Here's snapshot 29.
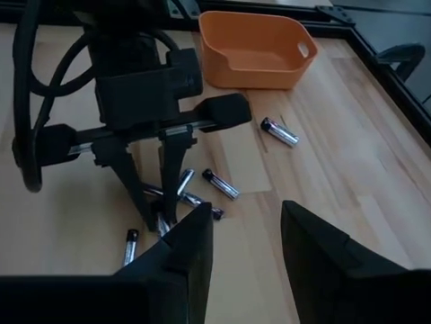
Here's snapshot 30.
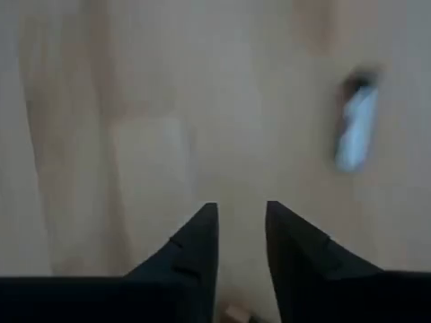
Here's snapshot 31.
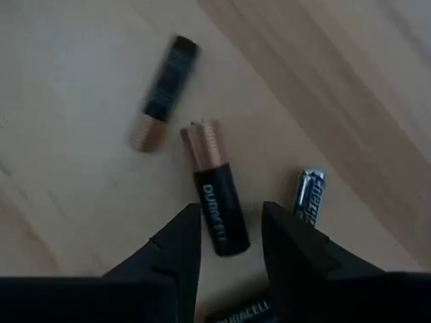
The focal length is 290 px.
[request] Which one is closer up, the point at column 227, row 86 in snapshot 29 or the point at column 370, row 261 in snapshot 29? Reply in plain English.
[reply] The point at column 370, row 261 in snapshot 29 sits closer.
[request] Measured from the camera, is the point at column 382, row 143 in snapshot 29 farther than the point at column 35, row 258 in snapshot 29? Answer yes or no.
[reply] yes
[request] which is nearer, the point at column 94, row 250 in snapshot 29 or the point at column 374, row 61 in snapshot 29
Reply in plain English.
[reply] The point at column 94, row 250 in snapshot 29 is in front.
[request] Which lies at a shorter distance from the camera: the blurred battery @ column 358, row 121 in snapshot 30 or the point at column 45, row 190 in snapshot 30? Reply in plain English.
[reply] The blurred battery @ column 358, row 121 in snapshot 30 is closest.
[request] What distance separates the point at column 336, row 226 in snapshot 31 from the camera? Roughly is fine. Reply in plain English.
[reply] I'd estimate 5 inches.
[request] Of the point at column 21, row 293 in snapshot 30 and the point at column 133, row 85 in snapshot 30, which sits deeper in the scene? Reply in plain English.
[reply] Farther: the point at column 133, row 85 in snapshot 30
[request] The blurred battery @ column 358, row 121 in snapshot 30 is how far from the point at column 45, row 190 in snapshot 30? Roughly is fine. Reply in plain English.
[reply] Somewhere around 7 inches.
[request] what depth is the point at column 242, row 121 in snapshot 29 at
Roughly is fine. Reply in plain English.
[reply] About 10 inches.
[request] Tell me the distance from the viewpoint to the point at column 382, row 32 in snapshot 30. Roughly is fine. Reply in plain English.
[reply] I'd estimate 6 inches.
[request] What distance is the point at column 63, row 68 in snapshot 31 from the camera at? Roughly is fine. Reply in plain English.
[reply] I'd say 4 inches.
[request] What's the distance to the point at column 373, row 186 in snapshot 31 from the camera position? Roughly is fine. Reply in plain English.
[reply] Depth: 5 inches.
